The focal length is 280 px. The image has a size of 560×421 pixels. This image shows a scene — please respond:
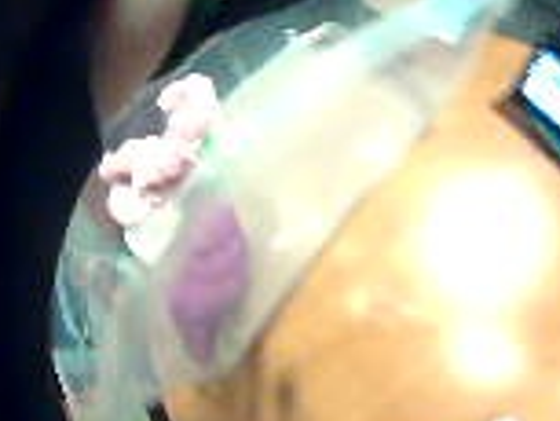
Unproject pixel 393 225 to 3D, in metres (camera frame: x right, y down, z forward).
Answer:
(0.105, 0.013, 0.254)

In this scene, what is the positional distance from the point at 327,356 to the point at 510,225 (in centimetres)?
22.0

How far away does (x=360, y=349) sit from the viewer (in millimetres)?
223

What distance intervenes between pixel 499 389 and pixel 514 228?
0.529 ft

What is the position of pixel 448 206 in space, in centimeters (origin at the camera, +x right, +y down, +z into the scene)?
(15.8, -0.8, 23.9)

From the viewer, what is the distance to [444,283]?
0.211 meters

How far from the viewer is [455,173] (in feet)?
0.819

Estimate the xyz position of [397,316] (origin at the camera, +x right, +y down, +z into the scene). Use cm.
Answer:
(9.6, 9.3, 22.0)

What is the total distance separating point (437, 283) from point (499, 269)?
2.49 inches

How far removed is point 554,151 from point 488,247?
0.155 m

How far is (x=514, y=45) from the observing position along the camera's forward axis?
290 millimetres

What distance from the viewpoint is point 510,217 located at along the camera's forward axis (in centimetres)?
20.6

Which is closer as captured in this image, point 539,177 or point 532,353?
point 532,353

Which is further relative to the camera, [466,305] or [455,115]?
[455,115]

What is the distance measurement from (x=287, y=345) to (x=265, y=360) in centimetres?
2.7

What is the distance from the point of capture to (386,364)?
0.682ft

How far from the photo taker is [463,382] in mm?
170

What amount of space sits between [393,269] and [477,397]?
143 millimetres

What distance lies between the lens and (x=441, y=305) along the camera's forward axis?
205mm

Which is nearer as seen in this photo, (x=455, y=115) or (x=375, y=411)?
(x=375, y=411)

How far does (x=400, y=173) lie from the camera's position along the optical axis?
27.4 centimetres
